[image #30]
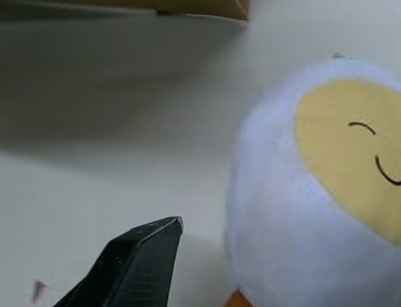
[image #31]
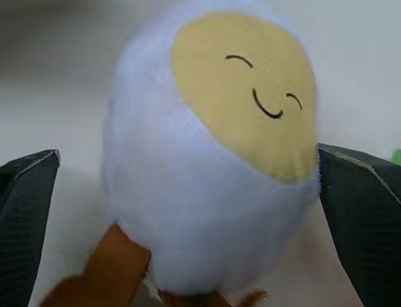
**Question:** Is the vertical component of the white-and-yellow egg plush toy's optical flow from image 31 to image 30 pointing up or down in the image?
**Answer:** down

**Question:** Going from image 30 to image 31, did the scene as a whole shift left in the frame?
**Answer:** yes

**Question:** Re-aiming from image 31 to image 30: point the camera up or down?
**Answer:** up

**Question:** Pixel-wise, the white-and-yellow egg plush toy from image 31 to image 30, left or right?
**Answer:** right

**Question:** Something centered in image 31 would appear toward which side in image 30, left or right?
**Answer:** right

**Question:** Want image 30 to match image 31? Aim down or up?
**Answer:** down

